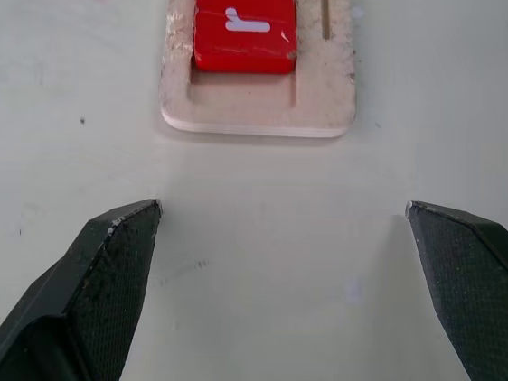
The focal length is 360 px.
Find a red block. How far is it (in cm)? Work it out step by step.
Pixel: (245, 30)
Opposite edges: (195, 22), (296, 25)
Apparent size = sqrt((296 - 195)**2 + (25 - 22)**2) = 101 px
Actual size ~ 3.1 cm
Depth = focal length * actual size / apparent size = 360 * 3.1 / 101 = 11.0 cm
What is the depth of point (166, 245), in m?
0.102
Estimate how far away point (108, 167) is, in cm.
10.6
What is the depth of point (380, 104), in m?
0.118
